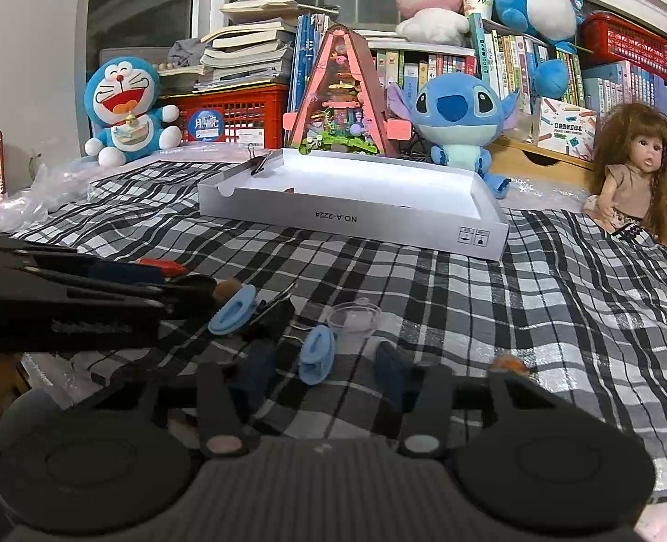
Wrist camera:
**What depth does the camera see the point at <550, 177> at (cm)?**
50.3 cm

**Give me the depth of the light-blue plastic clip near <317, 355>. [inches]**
6.5 in

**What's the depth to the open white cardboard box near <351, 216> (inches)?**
11.5 in

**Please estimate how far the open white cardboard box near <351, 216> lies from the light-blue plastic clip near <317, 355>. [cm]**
15.7 cm

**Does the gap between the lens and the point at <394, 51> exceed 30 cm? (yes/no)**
Yes

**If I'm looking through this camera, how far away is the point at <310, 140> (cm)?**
53.7 cm

